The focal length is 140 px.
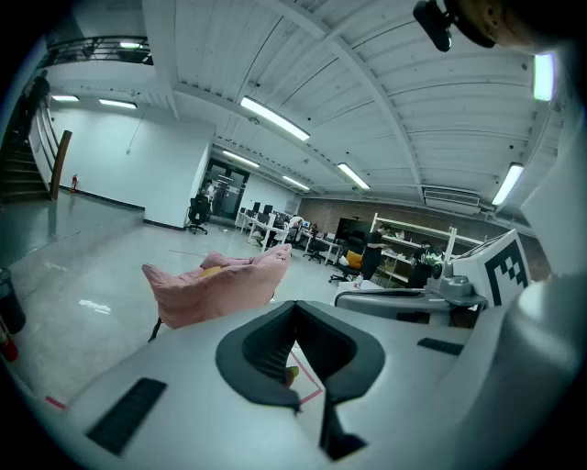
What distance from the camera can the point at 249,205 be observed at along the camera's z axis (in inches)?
194.41

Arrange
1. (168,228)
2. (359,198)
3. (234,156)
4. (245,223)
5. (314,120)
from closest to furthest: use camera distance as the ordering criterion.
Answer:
(314,120) → (168,228) → (234,156) → (359,198) → (245,223)

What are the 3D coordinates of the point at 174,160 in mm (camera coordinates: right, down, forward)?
(-2880, -1798, 2461)

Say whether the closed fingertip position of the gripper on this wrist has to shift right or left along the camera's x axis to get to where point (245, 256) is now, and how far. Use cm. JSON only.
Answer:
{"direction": "left", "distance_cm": 107.6}

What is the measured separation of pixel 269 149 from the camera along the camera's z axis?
144.08 inches

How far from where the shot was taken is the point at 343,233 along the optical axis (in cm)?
435.5

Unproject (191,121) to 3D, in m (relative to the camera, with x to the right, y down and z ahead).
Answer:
(-2.594, -2.849, 2.394)

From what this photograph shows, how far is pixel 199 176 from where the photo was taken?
343.8cm

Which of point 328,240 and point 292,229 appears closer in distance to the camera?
point 292,229

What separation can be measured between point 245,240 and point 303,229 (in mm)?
1988

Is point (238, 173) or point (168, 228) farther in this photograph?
point (238, 173)

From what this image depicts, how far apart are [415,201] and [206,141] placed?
6156 mm

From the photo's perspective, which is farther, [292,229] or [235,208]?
[235,208]

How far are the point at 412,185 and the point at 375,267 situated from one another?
224.0cm

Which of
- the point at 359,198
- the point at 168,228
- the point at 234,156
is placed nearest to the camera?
the point at 168,228

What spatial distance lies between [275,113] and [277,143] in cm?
174.7

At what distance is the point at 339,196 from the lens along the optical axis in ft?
16.73

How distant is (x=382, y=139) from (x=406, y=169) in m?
1.00

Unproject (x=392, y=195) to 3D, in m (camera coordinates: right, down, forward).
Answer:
(3.162, -1.261, 3.855)

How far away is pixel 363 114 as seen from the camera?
1.55m

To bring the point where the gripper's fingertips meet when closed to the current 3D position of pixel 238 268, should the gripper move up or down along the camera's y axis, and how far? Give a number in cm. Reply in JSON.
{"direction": "down", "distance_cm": 4.5}

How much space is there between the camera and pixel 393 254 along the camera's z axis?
2.93 meters

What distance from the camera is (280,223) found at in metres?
3.44

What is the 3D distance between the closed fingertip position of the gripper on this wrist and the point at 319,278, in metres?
3.01

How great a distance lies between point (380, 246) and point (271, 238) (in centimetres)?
275.5

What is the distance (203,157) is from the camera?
9.765ft

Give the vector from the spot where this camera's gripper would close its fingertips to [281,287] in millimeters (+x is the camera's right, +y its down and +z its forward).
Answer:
(-215, 767, 1939)
